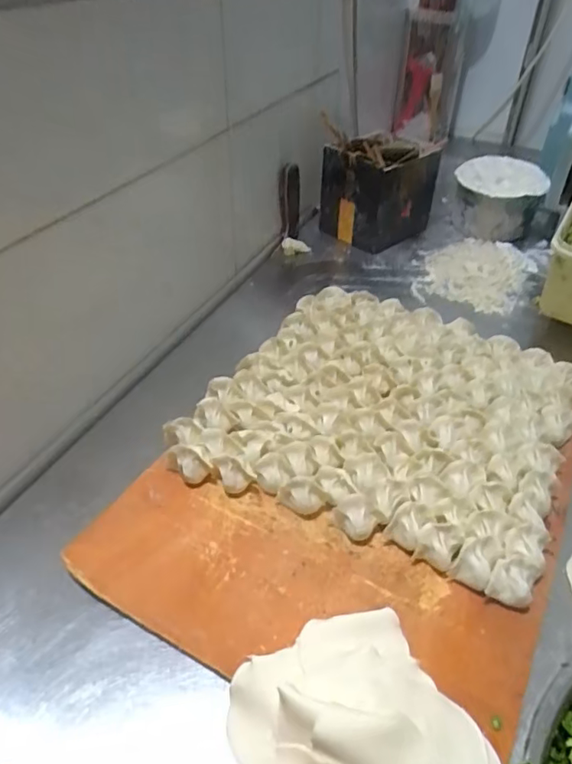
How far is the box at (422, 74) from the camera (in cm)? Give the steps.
Edges: (438, 9), (419, 141)
Actual size: about 27.6 cm
Size in pixels = sqrt((438 - 419)^2 + (141 - 9)^2) = 133 px
Focal length: about 550 px
Depth = focal length * actual size / size in pixels = 550 * 27.6 / 133 = 114.1 cm
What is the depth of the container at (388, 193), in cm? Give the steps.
Edges: (320, 197), (433, 197)
Actual size: about 17.9 cm
Size in pixels = 433 - 320 = 113 px
Depth = focal length * actual size / size in pixels = 550 * 17.9 / 113 = 87.1 cm
